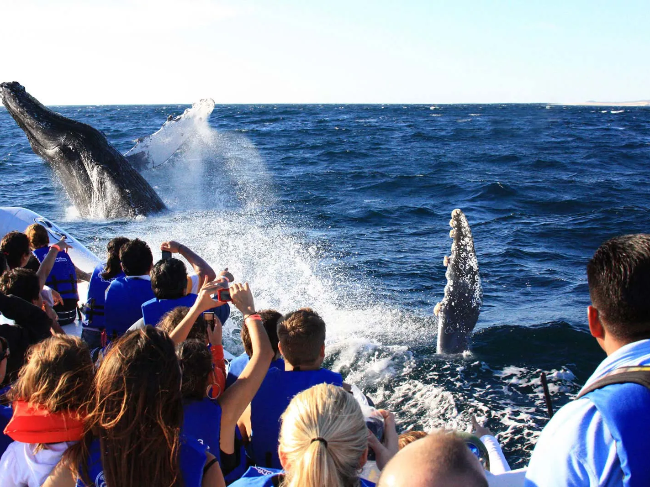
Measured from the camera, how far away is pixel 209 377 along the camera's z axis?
2.84 metres

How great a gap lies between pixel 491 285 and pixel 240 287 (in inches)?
307

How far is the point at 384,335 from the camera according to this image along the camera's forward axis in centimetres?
799

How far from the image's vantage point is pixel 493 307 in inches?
367

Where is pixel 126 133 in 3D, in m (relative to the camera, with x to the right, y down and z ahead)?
(-13.10, -7.26, 39.53)

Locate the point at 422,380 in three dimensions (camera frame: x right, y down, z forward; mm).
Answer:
(1062, 1494, 6567)

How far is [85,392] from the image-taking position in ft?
7.80

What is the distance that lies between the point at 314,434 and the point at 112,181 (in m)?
14.4

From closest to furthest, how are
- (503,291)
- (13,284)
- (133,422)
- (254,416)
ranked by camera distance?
(133,422) < (254,416) < (13,284) < (503,291)

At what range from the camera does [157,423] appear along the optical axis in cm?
225

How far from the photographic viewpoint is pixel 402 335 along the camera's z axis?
26.2ft

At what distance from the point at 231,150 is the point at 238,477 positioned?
2617 centimetres

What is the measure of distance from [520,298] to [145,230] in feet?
27.2

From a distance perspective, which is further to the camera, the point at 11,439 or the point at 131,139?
the point at 131,139

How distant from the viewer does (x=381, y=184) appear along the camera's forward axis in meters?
21.1

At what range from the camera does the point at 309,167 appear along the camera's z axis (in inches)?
997

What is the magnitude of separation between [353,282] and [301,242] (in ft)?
9.53

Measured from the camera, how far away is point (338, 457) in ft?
6.46

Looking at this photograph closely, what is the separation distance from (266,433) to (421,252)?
9529mm

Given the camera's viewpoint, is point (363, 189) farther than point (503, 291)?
Yes

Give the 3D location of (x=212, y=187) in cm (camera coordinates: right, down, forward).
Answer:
(-366, -181, 1949)

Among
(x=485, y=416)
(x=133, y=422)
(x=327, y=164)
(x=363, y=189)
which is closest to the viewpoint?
(x=133, y=422)

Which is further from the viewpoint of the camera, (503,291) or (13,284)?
(503,291)
